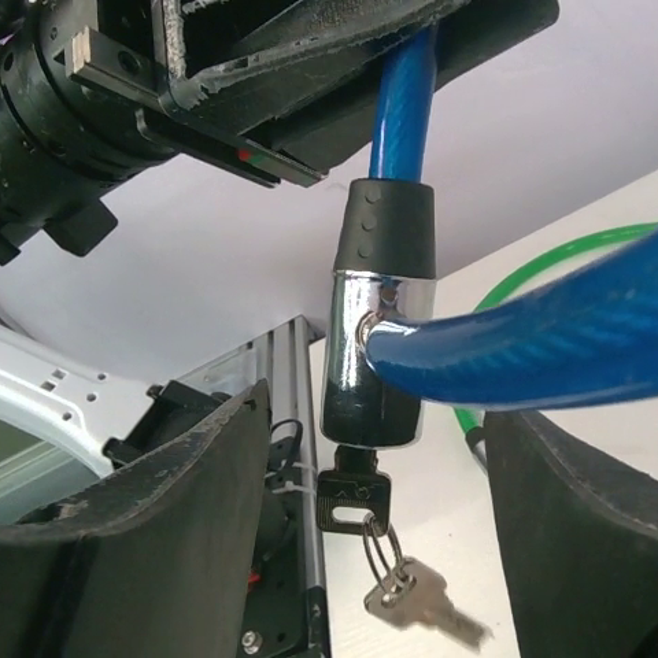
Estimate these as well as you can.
- fingers to the black-headed key seen at x=354, y=496 how far
Give it in centimetres. Just the number.
= 3.1
- Need the left-right offset of the chrome lock barrel seen at x=352, y=370 wrt the fingertips. Give it in centimetres.
= 0.5 left
- For this image, determine the depth of the chrome lock barrel seen at x=352, y=370. Give it in centimetres. Just the number.
= 12.1
